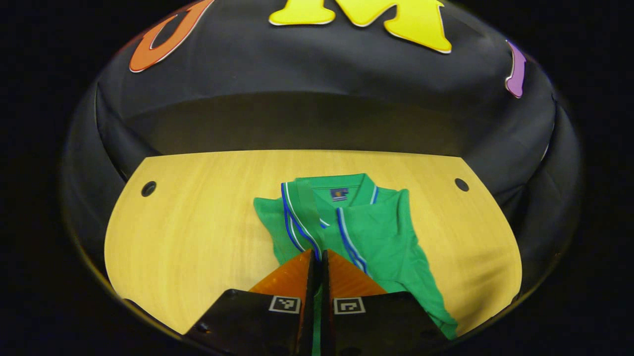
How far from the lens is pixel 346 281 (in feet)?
0.260

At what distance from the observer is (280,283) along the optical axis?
0.247ft

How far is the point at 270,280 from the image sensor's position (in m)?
0.078
